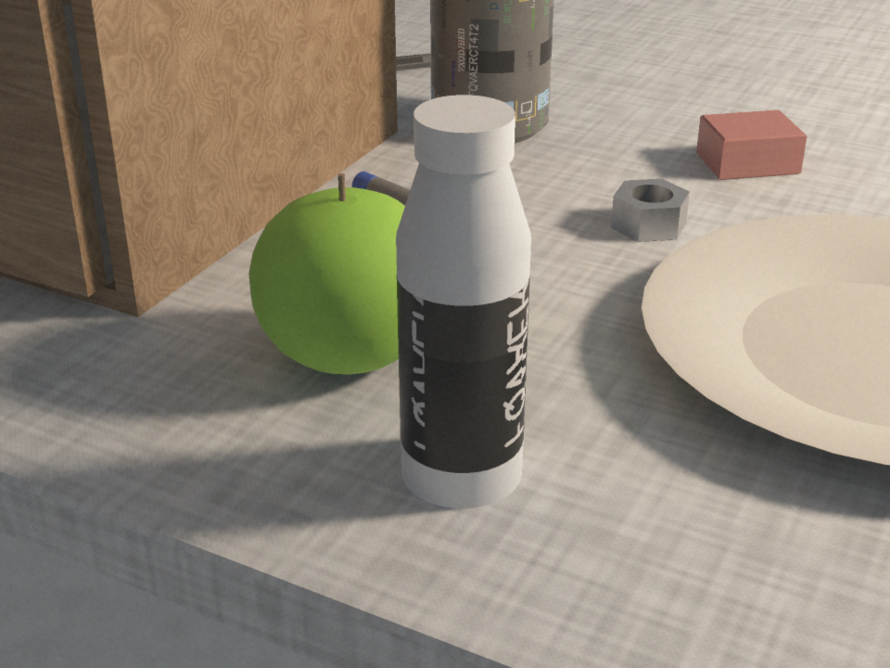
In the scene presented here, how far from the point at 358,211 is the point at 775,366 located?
0.173 metres

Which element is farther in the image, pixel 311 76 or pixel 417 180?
pixel 311 76

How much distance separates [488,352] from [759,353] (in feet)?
0.506

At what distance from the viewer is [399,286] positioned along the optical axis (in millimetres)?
398

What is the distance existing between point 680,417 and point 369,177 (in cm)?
22.5

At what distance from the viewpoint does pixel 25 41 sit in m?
0.472

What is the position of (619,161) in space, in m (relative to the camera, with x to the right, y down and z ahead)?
(0.093, -0.091, 0.670)

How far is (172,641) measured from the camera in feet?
4.257

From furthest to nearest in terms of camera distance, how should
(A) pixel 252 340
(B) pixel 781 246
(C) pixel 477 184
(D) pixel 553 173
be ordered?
1. (D) pixel 553 173
2. (B) pixel 781 246
3. (A) pixel 252 340
4. (C) pixel 477 184

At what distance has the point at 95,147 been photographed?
0.497 m

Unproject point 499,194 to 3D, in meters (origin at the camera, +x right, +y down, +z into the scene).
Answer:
(0.016, -0.041, 0.376)

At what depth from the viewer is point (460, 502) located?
1.392 ft

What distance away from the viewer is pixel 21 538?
0.453 m

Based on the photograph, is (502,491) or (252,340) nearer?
(502,491)

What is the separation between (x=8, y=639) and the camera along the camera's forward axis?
4.264ft

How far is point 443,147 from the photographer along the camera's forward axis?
0.365 meters

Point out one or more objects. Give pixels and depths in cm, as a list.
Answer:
- bottle [463,306]: 38.4 cm

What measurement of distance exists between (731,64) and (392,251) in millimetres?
418
